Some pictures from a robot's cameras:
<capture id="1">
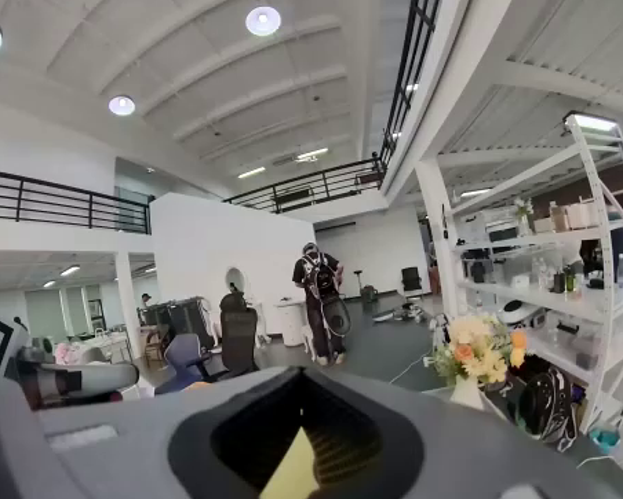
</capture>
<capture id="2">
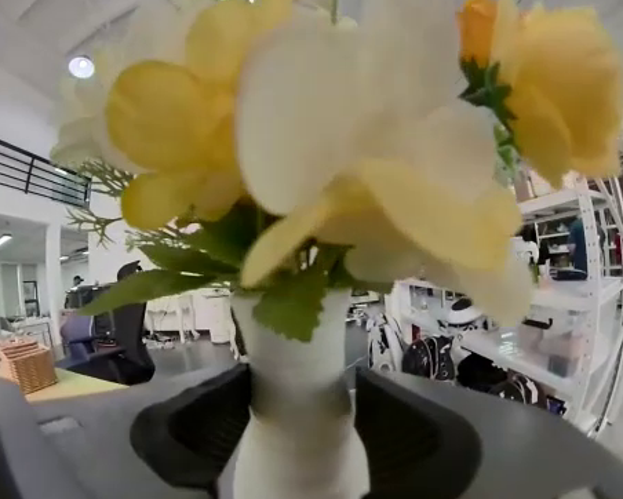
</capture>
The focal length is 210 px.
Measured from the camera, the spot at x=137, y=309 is 106 centimeters away.
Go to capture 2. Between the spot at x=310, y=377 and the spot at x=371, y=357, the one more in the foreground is the spot at x=310, y=377.
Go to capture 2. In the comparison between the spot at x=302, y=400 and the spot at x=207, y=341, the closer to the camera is the spot at x=302, y=400.
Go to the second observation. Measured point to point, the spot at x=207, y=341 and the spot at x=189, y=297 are 81 centimeters apart.
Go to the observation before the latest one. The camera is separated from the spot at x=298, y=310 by 331 centimeters.
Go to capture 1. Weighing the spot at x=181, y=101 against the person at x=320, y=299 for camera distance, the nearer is the person at x=320, y=299.
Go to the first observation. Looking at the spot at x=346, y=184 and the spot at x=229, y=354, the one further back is the spot at x=346, y=184.
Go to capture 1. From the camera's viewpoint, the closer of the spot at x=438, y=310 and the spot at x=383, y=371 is the spot at x=383, y=371.
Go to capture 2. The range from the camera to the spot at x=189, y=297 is 307 centimeters.
